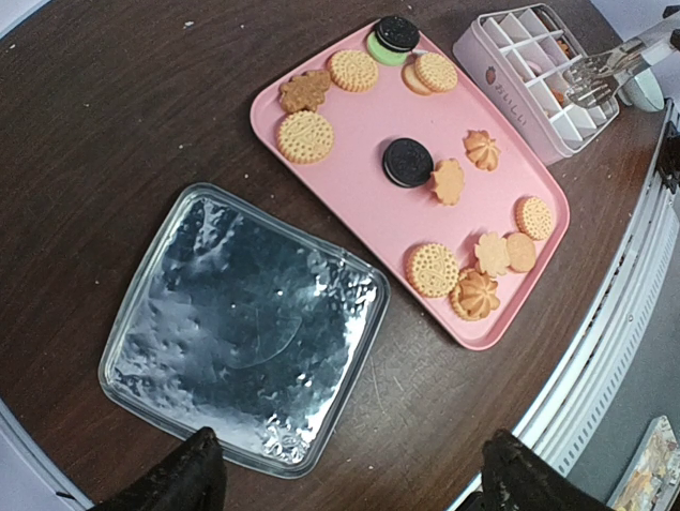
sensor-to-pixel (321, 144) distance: 289 mm
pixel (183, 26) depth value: 288 mm
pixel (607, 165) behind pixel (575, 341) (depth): 61 mm
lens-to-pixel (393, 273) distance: 293 mm
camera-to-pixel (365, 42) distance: 327 mm
